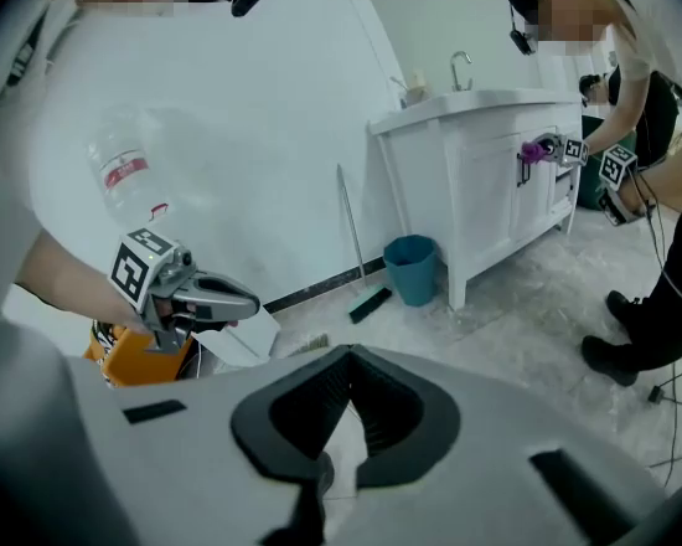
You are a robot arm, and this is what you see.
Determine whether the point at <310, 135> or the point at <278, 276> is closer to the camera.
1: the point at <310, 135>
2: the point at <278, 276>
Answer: 1
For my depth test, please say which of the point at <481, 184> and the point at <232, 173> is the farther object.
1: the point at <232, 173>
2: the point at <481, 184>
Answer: 1
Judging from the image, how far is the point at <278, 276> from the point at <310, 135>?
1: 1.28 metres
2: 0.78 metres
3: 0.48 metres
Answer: 2
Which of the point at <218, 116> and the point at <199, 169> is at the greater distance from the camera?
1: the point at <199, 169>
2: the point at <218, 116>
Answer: 1
